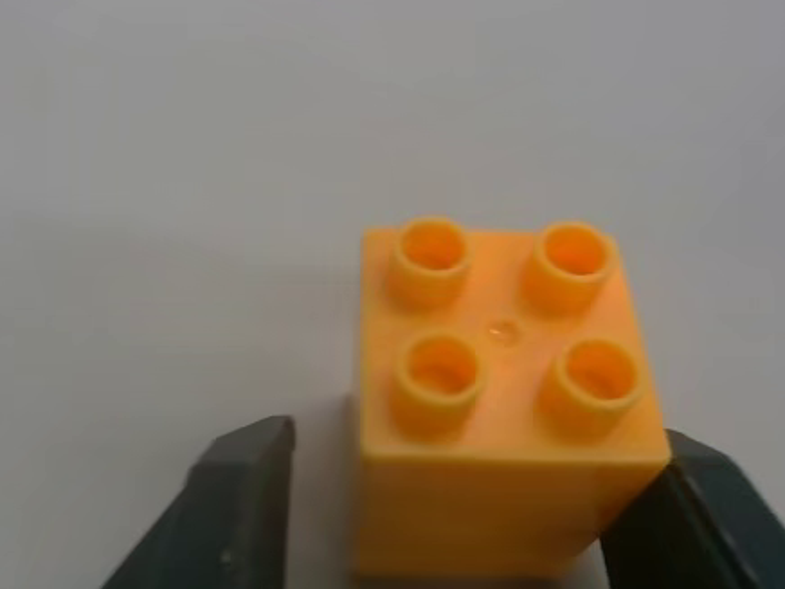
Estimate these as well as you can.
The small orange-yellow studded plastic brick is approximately 3 cm in width.
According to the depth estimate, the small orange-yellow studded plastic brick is 7 cm from the camera.
